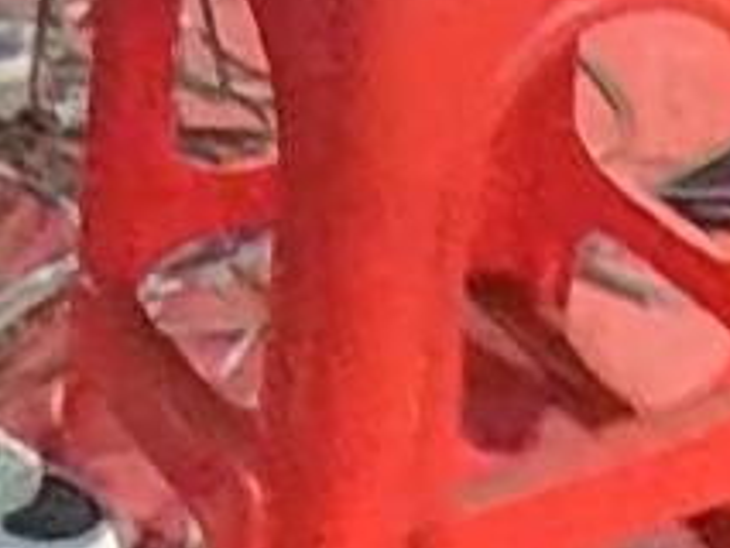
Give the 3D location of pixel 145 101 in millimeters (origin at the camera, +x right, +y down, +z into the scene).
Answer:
(-133, -105, 1185)

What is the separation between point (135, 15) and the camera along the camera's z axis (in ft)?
3.670

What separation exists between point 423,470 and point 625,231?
17.27 inches

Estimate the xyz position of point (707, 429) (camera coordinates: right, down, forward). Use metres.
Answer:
(0.198, 0.090, 1.113)

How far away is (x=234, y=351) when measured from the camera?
1.405 meters

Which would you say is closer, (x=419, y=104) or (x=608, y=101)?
(x=419, y=104)

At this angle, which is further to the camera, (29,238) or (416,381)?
(29,238)

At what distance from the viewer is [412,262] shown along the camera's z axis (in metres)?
1.032

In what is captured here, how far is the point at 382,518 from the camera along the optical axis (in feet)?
3.514

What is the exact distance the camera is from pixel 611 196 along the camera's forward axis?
4.629ft

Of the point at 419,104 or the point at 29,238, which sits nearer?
the point at 419,104

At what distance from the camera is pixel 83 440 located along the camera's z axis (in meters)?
1.350

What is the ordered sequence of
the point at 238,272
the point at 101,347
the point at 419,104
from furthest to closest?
the point at 238,272, the point at 101,347, the point at 419,104

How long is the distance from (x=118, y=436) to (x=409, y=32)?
45.6 centimetres

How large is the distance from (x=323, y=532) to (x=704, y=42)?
2.428 ft

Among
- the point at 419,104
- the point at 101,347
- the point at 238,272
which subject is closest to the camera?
the point at 419,104

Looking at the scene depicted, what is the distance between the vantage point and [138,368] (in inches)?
52.10

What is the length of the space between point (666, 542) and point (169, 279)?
0.476 meters

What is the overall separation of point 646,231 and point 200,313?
340 millimetres

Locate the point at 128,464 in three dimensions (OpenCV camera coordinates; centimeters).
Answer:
(-16.0, 12.9, 132.7)

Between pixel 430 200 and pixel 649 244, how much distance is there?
1.544 ft

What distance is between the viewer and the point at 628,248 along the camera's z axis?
1452mm

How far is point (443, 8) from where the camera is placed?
100.6 centimetres
